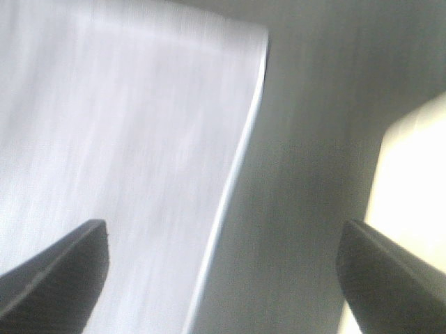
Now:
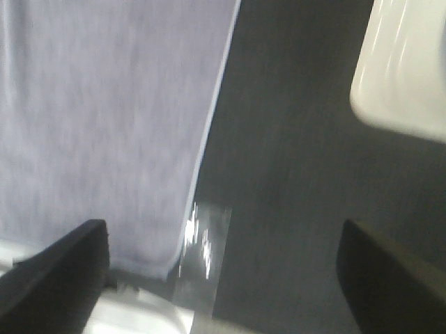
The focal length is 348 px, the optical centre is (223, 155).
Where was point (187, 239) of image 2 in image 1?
out of view
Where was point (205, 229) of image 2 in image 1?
out of view
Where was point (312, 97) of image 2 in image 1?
out of view
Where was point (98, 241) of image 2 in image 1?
on the gripper
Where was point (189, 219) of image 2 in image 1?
out of view
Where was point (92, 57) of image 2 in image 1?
out of view
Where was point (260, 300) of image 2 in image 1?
out of view
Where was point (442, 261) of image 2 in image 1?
out of view
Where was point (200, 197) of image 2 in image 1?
out of view
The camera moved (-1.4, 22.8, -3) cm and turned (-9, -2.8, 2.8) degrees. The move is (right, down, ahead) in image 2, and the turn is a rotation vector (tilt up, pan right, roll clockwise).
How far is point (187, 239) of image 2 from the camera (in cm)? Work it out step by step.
Match in image 1: out of view, so can't triangulate
Estimated depth ≈ 34.5 cm
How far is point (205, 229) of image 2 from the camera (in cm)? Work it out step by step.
Match in image 1: out of view, so can't triangulate
Estimated depth ≈ 34.1 cm
